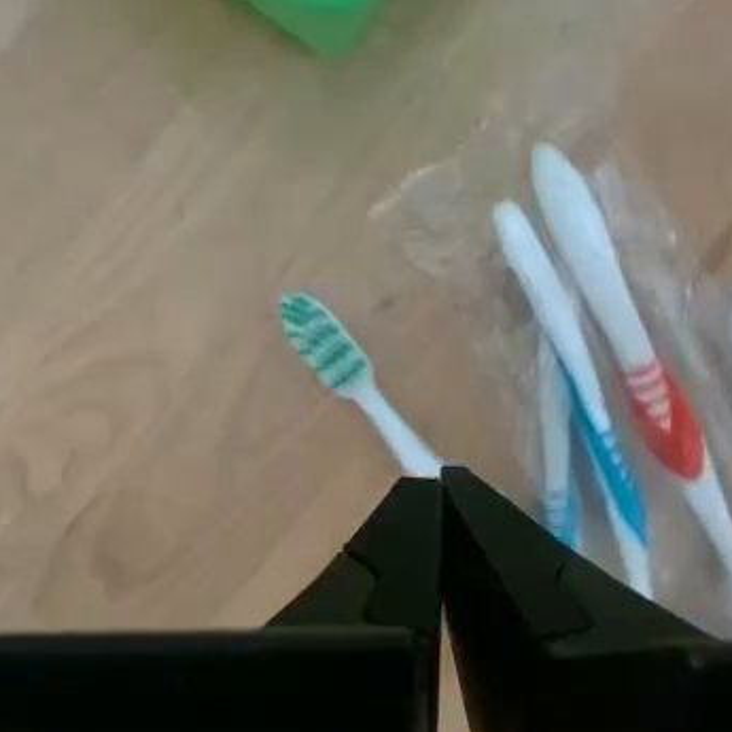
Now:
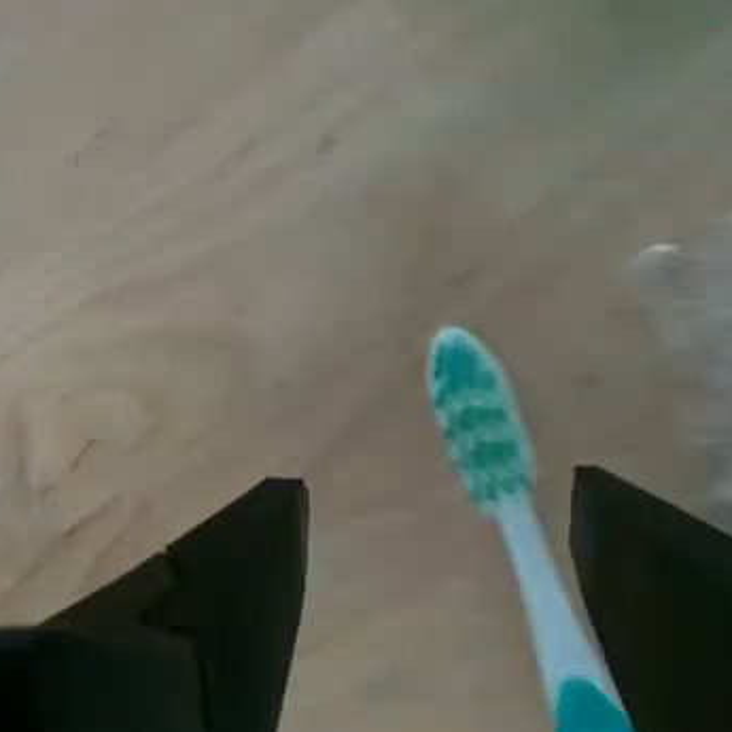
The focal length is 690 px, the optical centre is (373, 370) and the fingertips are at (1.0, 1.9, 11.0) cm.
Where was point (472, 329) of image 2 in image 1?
[300, 289]
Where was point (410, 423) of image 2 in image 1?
[282, 362]
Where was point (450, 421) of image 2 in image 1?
[303, 343]
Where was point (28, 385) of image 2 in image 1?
[18, 426]
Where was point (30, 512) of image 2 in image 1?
[41, 520]
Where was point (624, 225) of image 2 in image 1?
[362, 197]
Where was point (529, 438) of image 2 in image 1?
[357, 343]
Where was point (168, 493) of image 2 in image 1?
[138, 469]
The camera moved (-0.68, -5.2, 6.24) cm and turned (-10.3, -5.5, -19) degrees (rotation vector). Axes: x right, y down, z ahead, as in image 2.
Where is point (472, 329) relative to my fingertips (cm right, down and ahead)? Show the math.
In image 1: (300, 289)
Lens distortion: small
Corrected for the turn = (300, 289) rotated by (10.3, 5.5, 19) degrees = (416, 153)
Disparity in y = 153 - 329 = -176 px
Pixels from centre = 153 - 370 = -217 px
Depth = (focal length * move down - pixels from centre * move ahead) / disparity = (690 * (-5.2) - (-217) * 6.24) / (-176) = (-3588 - (-1354.08)) / (-176) = -2233.92 / (-176) = 12.7 cm
Right of the camera = (x - centre x) * depth / focal length = (472 - 373) * 12.7 / 690 = 1.8 cm
Down from the camera = (y - centre y) * depth / focal length = (329 - 370) * 12.7 / 690 = -0.8 cm
From the fingertips = (right, down, depth) - fingertips = (1.8, -0.8, 12.7) - (1.0, 1.9, 11.0) = (0.8, -2.7, 1.7) cm
If I closed now, would that point be between the fingertips? no
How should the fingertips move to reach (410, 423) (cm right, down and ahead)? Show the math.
In image 1: (282, 362)
Lens distortion: small
Corrected for the turn = (282, 362) rotated by (10.3, 5.5, 19) degrees = (375, 220)
Disparity in y = 220 - 423 = -203 px
Pixels from centre = 220 - 370 = -150 px
Depth = (focal length * move down - pixels from centre * move ahead) / disparity = (690 * (-5.2) - (-150) * 6.24) / (-203) = (-3588 - (-936)) / (-203) = -2652 / (-203) = 13.1 cm
Right of the camera = (x - centre x) * depth / focal length = (410 - 373) * 13.1 / 690 = 0.7 cm
Down from the camera = (y - centre y) * depth / focal length = (423 - 370) * 13.1 / 690 = 1.0 cm
From the fingertips = (right, down, depth) - fingertips = (0.7, 1.0, 13.1) - (1.0, 1.9, 11.0) = (-0.3, -0.9, 2.1) cm
If I closed now, would that point be between the fingertips? no
